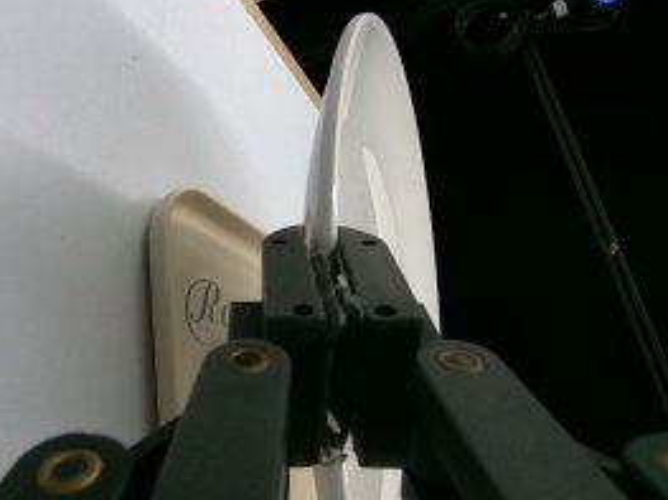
The surface at (166,97) is how far from the camera?
A. 10.4 inches
B. 6.4 inches
C. 4.0 inches
D. 16.8 inches
A. 10.4 inches
The surface at (631,239) is how far from the surface at (262,166)?
A. 102.5 inches
B. 23.5 inches
C. 38.4 inches
D. 62.7 inches
C. 38.4 inches
which is nearer, the surface at (196,11) or the surface at (567,290)
A. the surface at (567,290)
B. the surface at (196,11)
B. the surface at (196,11)
From where the camera stands, is the surface at (326,163) or the surface at (499,16) closer?
A. the surface at (499,16)
B. the surface at (326,163)
B. the surface at (326,163)
Depth to the surface at (262,166), please.
A. 9.1 inches
B. 15.0 inches
B. 15.0 inches
Please compute the straight-line distance between the surface at (567,290) and the surface at (499,16).
A. 38.5 inches
B. 23.5 inches
B. 23.5 inches
Distance from the surface at (196,11) to the surface at (166,97)?
A. 6.0 inches
B. 2.9 inches
C. 4.2 inches
C. 4.2 inches
Camera-to-surface at (631,239) range?
A. 44.5 inches
B. 8.4 inches
C. 14.6 inches
D. 25.5 inches
A. 44.5 inches
